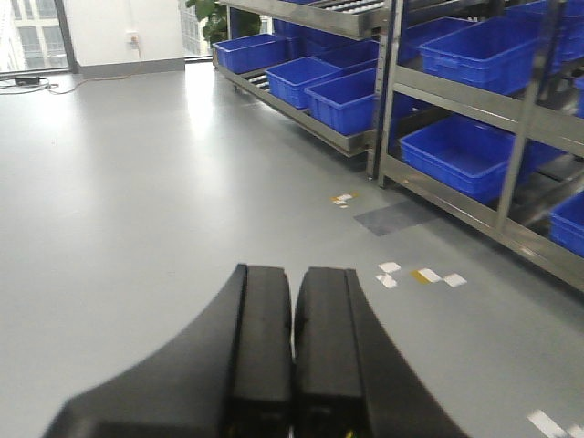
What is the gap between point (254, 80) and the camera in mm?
3306

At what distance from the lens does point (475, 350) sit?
126.4 centimetres

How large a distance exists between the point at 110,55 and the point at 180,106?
1.09 m

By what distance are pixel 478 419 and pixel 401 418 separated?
1209 mm

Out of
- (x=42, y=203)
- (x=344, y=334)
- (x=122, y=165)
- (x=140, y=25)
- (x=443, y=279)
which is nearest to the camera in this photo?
(x=344, y=334)

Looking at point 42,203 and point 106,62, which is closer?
point 42,203

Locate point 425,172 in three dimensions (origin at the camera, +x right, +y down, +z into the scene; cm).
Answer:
(61.1, -11.3, 192.7)

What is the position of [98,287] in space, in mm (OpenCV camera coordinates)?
(-613, 298, 1518)

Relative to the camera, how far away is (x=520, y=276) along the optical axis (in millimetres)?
1543

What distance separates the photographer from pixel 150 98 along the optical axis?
3522 mm

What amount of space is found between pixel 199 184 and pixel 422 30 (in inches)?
48.71

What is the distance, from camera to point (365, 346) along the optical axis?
91mm

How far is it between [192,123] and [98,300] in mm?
1728

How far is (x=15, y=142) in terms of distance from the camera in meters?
2.70

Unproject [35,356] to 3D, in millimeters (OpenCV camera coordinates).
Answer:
(-683, 437, 1263)

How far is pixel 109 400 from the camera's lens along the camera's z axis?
0.216 ft

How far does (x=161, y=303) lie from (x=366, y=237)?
804 millimetres

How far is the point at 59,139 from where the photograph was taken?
9.002ft

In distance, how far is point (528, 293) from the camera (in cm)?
147.1

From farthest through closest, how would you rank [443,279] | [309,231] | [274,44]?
[274,44] → [309,231] → [443,279]

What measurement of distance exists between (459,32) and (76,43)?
3239 millimetres

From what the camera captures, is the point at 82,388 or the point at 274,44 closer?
the point at 82,388

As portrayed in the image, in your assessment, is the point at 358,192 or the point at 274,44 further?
the point at 274,44
